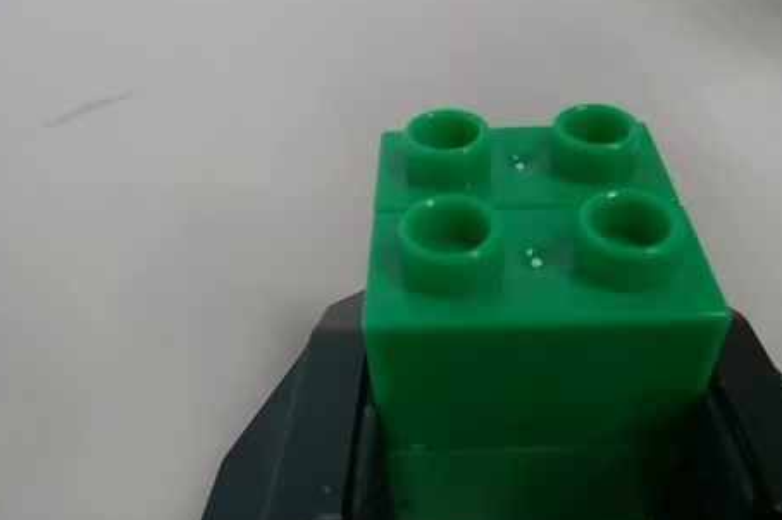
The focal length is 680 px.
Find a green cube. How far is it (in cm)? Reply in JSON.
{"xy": [546, 312], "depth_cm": 6.3}
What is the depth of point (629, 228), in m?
0.071
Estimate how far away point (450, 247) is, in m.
0.071
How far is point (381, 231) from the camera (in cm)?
7.4
